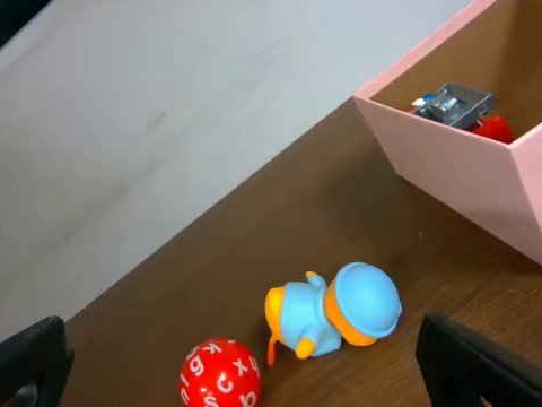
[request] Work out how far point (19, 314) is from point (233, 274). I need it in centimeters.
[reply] ~47.5 cm
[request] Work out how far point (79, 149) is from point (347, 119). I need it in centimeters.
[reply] ~42.0 cm
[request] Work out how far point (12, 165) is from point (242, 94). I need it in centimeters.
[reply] ~37.6 cm
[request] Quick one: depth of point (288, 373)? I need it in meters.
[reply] ~0.297 m
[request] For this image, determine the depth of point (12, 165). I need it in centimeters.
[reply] ~54.3 cm
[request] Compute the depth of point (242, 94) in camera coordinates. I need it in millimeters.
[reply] ~581 mm
